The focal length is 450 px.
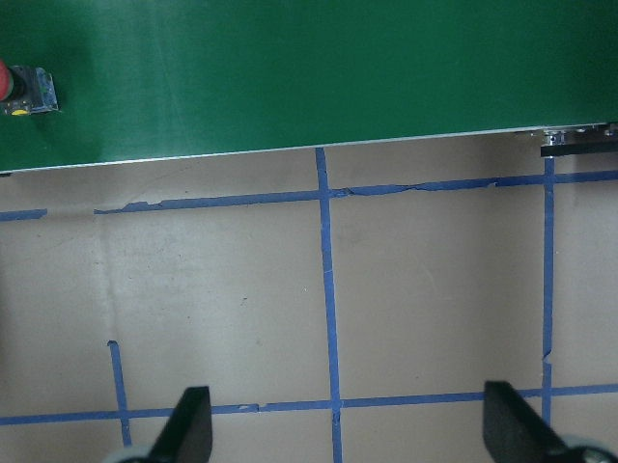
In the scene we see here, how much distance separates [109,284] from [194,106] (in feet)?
0.760

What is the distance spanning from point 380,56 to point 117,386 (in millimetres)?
455

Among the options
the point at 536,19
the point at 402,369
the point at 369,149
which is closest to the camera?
the point at 536,19

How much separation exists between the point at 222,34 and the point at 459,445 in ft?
1.658

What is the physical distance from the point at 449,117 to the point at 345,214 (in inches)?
5.85

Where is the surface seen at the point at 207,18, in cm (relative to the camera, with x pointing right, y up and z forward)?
(-9.0, 18.5, 38.9)

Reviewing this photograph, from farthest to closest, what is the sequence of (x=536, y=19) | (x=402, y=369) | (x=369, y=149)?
1. (x=402, y=369)
2. (x=369, y=149)
3. (x=536, y=19)

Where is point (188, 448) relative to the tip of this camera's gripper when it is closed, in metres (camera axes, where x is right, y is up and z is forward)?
(-0.044, 0.000, -0.040)

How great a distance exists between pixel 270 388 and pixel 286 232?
0.181 metres

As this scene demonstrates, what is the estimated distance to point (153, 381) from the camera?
0.516m

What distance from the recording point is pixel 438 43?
1.270ft

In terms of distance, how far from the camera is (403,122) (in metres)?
0.395

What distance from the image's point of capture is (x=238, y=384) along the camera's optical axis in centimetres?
51.5

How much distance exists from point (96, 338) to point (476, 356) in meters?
0.430

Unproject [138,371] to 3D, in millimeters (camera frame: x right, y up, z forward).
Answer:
(-198, -161, 514)

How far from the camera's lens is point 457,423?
51.7 centimetres

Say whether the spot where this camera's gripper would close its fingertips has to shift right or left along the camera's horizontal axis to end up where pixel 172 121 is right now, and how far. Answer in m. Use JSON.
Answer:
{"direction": "left", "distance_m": 0.135}

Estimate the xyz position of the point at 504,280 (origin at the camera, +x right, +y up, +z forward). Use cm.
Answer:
(21.2, -5.3, 49.2)

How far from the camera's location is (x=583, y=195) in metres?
0.477

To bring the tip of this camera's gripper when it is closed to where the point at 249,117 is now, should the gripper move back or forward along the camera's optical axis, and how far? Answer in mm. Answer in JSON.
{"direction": "forward", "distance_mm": 238}

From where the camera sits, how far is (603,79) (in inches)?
15.28

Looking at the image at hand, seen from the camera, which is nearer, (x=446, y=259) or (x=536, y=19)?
(x=536, y=19)

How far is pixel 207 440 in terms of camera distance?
0.140 meters

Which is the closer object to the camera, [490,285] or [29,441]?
[490,285]

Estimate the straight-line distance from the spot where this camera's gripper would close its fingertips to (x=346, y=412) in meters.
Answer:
0.389

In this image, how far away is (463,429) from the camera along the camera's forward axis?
51.8 centimetres

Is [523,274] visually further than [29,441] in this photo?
No
